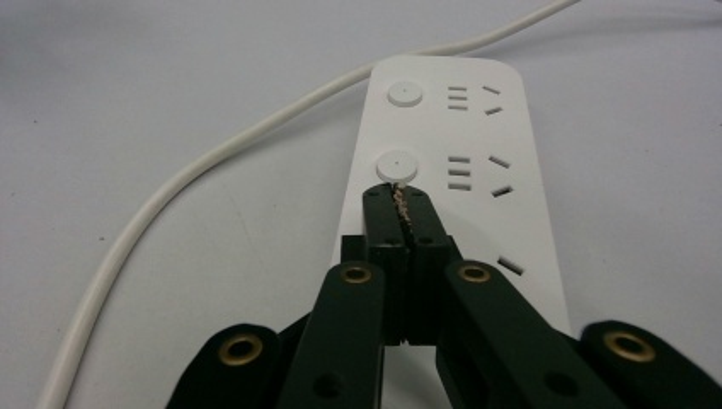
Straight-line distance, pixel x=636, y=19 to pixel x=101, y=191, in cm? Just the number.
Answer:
34.2
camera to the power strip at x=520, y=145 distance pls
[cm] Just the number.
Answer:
13.6
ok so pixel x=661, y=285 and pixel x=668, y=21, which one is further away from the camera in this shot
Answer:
pixel x=668, y=21
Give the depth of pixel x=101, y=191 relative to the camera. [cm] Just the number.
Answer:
17.1
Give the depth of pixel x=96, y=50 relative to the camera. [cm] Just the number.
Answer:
25.7
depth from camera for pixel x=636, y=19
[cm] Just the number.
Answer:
25.2
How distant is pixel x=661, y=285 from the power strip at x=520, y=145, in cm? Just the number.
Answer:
7.1
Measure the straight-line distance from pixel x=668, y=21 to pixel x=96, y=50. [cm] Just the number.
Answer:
39.3
